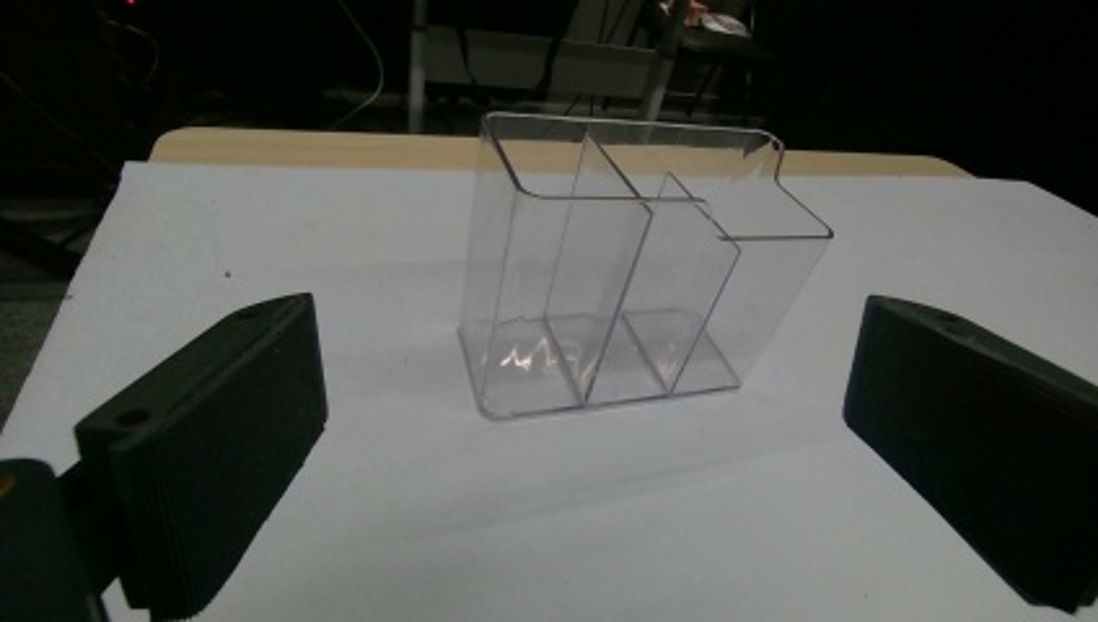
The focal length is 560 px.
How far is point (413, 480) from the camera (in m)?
0.198
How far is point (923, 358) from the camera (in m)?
0.082
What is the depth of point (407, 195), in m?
0.344
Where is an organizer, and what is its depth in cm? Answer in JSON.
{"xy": [646, 242], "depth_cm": 18.3}
